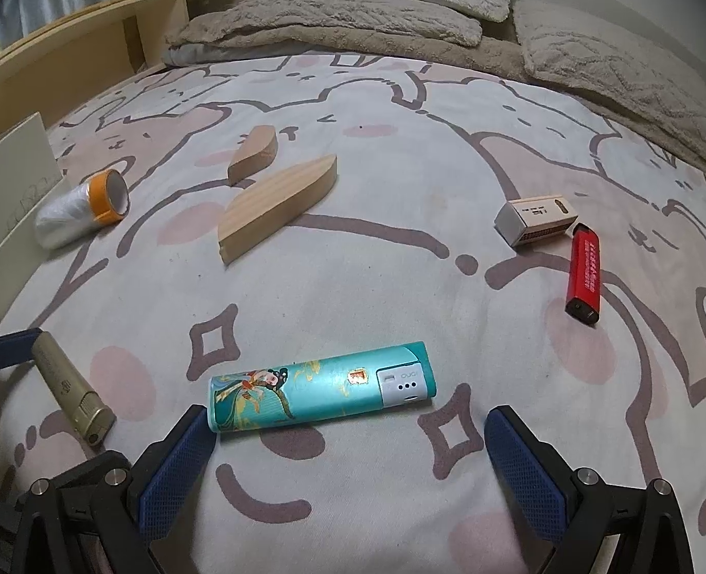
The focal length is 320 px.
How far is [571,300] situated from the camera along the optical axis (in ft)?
0.41

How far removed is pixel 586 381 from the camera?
103mm

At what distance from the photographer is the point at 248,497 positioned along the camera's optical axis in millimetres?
79

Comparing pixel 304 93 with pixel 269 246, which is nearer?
pixel 269 246

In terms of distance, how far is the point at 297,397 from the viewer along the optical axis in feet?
0.32

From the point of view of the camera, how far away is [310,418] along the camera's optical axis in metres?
0.09

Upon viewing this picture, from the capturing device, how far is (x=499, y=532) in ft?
0.23

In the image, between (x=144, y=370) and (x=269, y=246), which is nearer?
(x=144, y=370)

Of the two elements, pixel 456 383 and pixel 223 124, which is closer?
pixel 456 383

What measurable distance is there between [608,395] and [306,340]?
5.16 inches

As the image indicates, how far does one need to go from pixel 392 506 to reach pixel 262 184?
0.17 metres

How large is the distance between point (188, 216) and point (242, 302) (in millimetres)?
94

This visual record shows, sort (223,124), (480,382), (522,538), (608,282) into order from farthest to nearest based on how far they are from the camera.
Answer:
(223,124)
(608,282)
(480,382)
(522,538)

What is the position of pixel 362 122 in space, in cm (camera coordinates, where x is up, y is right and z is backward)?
(15.4, 0.8, -26.9)

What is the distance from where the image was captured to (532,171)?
0.723 feet

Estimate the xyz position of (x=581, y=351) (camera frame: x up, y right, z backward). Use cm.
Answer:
(-2.6, 10.2, -11.2)

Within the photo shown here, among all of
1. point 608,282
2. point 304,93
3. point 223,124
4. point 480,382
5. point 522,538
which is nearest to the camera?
point 522,538

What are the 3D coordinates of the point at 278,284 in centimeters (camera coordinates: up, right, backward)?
(0.1, -3.3, -13.9)

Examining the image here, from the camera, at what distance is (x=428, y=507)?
0.253 ft

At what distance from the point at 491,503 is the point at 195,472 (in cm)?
9.5

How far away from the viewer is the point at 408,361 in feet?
0.34

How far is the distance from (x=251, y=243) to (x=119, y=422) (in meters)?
0.11

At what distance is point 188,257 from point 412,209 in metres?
0.13
